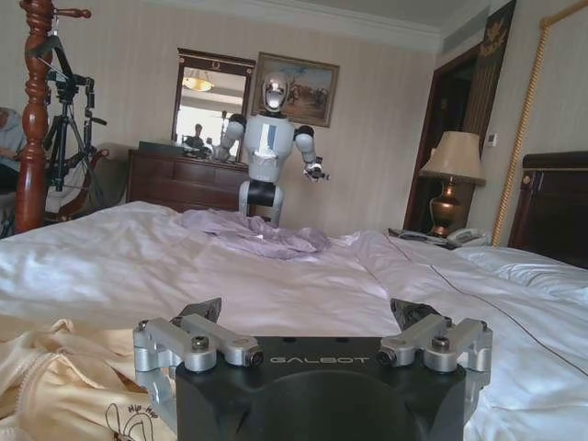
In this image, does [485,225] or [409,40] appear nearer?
[485,225]

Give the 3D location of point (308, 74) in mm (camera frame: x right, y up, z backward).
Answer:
(180, 1468, -3560)

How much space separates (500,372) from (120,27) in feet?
13.370

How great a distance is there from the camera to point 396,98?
3636 millimetres

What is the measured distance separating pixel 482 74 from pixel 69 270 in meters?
2.932

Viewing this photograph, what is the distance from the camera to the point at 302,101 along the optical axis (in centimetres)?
359.7

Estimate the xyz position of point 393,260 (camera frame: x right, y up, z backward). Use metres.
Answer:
(0.336, -0.122, -1.167)

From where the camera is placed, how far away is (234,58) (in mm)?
3467

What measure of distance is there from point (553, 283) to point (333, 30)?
10.245 ft

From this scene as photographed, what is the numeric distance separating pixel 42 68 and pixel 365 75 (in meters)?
2.979

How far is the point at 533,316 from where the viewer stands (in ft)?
2.430

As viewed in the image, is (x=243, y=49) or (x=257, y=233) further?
(x=243, y=49)

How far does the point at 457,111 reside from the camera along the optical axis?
3485 millimetres

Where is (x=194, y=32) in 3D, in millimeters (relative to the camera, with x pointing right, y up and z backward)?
(-929, 1846, -3467)

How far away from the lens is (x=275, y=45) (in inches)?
138.56

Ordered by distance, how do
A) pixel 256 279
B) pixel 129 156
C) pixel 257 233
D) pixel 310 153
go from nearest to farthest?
1. pixel 256 279
2. pixel 257 233
3. pixel 310 153
4. pixel 129 156

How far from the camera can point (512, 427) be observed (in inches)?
17.33

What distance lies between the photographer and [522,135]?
215.3 cm

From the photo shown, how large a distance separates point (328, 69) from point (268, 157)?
1943mm

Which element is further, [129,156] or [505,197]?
[129,156]

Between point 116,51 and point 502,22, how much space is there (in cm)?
332.3

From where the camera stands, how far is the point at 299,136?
6.902 feet

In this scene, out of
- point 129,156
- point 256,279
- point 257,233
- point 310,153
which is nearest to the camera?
point 256,279
